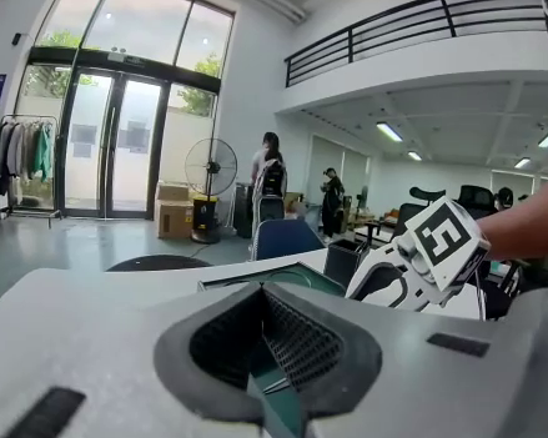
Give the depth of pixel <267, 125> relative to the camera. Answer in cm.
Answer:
363.6 cm
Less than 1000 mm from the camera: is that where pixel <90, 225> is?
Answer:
nope
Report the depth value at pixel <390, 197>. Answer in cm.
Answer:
588.8 cm
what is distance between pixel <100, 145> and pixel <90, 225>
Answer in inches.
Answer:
50.4 in
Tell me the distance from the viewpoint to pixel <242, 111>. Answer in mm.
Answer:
3245 mm
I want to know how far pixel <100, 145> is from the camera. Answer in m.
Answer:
2.125 m
